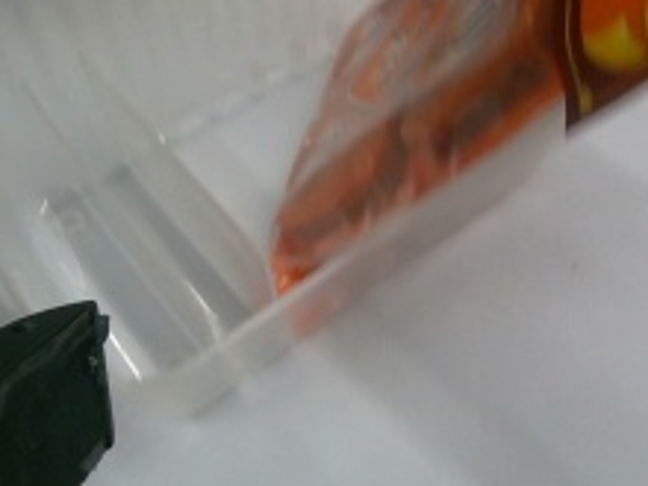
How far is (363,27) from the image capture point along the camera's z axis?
0.988ft

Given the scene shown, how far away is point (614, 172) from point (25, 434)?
0.951 ft

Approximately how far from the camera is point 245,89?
32.9 cm

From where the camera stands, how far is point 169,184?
29.8 centimetres

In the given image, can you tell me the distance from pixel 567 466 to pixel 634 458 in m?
0.025

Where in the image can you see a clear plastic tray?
(22, 95)

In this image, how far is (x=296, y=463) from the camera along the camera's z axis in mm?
224

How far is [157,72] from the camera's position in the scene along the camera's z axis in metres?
0.291

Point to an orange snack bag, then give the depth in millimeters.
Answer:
(449, 95), 187 millimeters

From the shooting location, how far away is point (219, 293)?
26.5cm

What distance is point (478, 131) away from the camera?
7.08 inches

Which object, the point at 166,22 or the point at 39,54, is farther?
the point at 166,22

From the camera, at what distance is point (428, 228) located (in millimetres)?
251

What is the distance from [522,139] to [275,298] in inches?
3.64

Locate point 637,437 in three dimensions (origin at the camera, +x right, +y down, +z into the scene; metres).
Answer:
(0.115, 0.071, 0.223)

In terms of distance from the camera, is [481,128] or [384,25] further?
[384,25]

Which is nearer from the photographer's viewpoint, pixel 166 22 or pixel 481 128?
pixel 481 128

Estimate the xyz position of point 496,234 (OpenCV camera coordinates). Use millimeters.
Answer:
(76, -4, 278)

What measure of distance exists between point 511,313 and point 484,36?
117 millimetres
